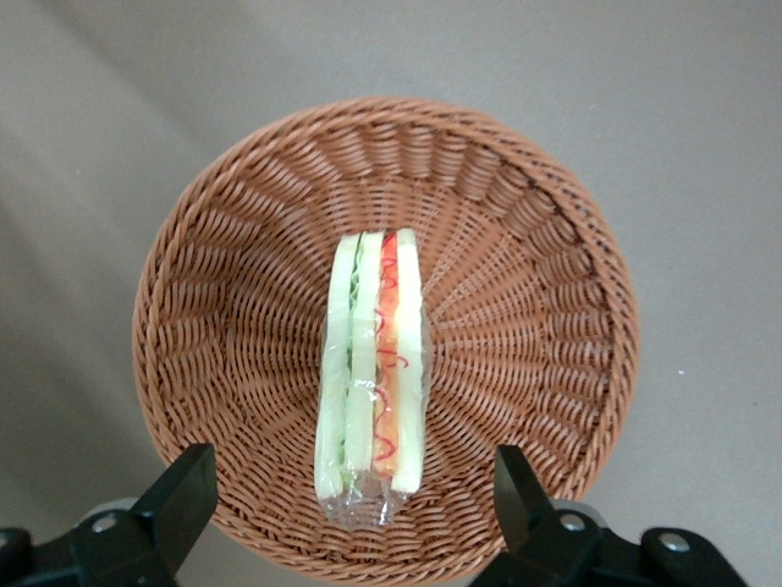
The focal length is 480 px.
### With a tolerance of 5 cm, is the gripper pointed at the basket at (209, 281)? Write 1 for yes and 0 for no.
0

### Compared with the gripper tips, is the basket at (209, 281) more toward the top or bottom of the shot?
The basket at (209, 281) is nearer the top of the shot than the gripper tips.

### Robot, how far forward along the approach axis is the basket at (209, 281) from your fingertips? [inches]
The basket at (209, 281): 5.6 in.

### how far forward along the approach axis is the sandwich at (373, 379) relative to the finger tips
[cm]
Roughly 6.6 cm ahead of the tips.

